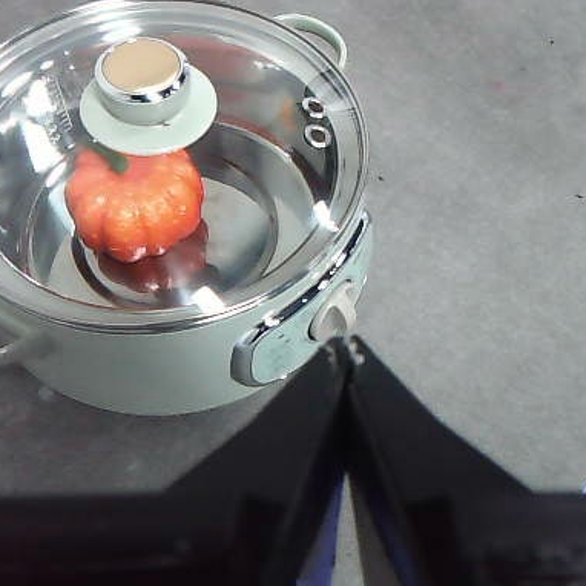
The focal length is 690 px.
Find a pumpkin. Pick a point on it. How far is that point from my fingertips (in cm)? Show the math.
Where the fingertips would meet: at (343, 359), depth ≈ 13.3 cm
Pumpkin: at (134, 206), depth ≈ 39.1 cm
Ahead = object depth - fingertip depth = 39.1 - 13.3 = 25.8 cm
Right of the fingertips ≈ -11.8 cm
Down from the fingertips ≈ -3.4 cm
Distance = √(ahead² + right² + down²) = √(25.8² + (-11.8)² + (-3.4)²) = 28.6 cm
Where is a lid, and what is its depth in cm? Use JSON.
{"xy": [146, 164], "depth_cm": 38.9}
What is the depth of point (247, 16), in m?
0.462
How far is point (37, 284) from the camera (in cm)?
34.8
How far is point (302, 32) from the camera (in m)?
0.471
